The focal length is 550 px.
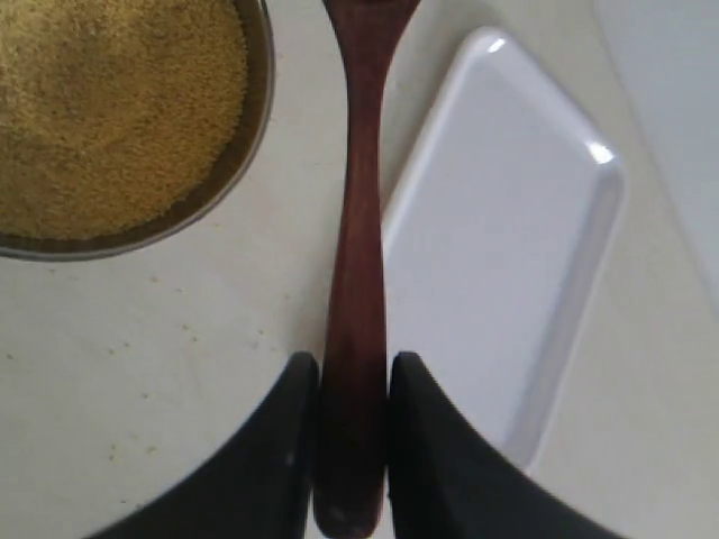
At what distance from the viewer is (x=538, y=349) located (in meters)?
0.410

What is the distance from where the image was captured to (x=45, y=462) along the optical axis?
9.39 inches

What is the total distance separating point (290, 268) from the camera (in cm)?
29.6

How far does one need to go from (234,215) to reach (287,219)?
0.096 ft

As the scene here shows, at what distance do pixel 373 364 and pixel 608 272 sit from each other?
0.407 meters

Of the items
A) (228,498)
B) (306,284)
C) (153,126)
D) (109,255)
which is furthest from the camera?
(306,284)

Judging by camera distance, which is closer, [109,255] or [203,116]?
[109,255]

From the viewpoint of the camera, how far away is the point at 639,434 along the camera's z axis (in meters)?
0.490

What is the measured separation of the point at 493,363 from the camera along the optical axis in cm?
38.4

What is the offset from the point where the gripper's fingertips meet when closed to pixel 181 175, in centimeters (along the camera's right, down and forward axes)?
(-6.8, -5.9, 9.8)

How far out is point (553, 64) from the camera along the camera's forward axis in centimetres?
40.8

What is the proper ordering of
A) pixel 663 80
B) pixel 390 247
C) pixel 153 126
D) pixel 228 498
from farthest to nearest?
pixel 663 80
pixel 390 247
pixel 153 126
pixel 228 498

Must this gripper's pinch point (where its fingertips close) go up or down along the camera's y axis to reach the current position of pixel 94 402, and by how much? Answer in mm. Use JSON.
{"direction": "down", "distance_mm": 38}

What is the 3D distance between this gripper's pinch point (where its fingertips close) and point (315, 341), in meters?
0.190

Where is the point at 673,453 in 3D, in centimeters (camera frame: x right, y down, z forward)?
(29.6, 19.4, 52.2)

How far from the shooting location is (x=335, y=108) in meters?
0.306

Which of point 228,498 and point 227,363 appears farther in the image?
point 227,363

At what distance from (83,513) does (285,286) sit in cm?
13.6

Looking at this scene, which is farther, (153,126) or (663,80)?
(663,80)

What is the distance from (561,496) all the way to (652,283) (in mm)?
200

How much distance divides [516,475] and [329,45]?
0.885ft

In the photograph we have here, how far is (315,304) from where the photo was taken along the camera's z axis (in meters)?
0.306

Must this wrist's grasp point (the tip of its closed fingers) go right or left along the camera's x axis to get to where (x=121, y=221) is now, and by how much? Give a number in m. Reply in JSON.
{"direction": "left", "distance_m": 0.087}

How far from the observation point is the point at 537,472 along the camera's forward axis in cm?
41.6

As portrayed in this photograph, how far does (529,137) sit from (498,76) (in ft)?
0.165

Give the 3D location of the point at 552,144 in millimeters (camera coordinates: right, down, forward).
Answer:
(143, -75, 408)

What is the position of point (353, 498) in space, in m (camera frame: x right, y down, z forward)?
(-0.001, 0.045, 0.099)
